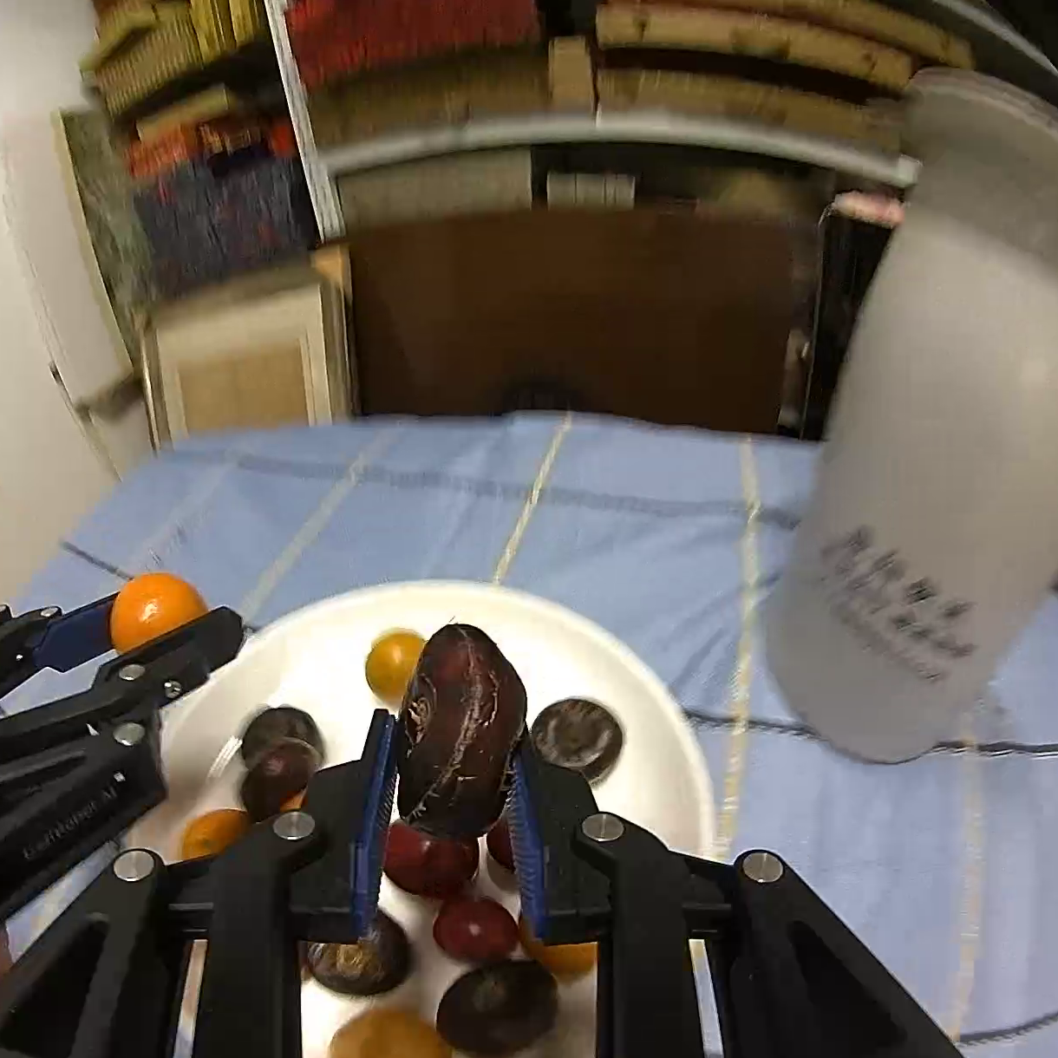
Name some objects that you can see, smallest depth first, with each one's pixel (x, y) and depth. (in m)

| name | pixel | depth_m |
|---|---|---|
| red grape | [467, 929] | 0.165 |
| red grape | [419, 863] | 0.180 |
| red grape | [499, 841] | 0.186 |
| brown wooden board | [679, 316] | 0.784 |

